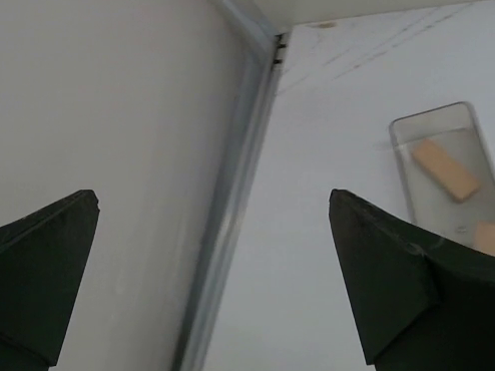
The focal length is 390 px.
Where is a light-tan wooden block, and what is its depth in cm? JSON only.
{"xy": [441, 166], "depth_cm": 43.0}
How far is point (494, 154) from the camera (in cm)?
40.6
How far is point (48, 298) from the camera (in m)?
0.111
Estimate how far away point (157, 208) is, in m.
0.536
